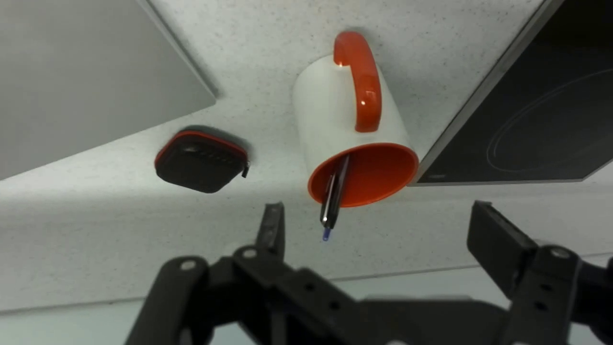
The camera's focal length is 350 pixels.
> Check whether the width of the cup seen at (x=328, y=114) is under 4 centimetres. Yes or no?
No
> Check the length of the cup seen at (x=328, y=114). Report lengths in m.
0.124 metres
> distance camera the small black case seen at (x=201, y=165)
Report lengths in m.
0.325 metres
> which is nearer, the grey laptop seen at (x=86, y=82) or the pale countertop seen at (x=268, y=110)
The grey laptop
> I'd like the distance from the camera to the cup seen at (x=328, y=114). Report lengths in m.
0.246 metres
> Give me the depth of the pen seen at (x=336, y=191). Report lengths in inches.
10.7 inches
